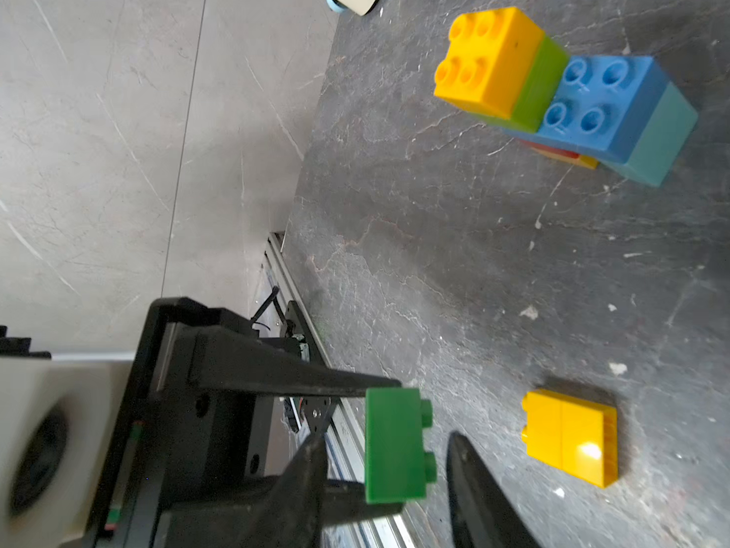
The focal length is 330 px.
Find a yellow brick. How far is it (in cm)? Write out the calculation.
Location: (481, 74)
Edges: (450, 42), (528, 74)
Apparent size = √((528 − 450)² + (74 − 42)²) = 84 px
True size ≈ 3.6 cm
Depth = focal length × true size / apparent size = 330 × 3.6 / 84 = 14.1 cm
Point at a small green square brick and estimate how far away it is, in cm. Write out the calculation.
Location: (398, 467)
Edges: (366, 445), (422, 445)
Apparent size = 422 − 366 = 56 px
True size ≈ 1.9 cm
Depth = focal length × true size / apparent size = 330 × 1.9 / 56 = 11.2 cm
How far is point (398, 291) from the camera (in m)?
0.316
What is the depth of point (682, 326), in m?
0.146
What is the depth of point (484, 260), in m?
0.237
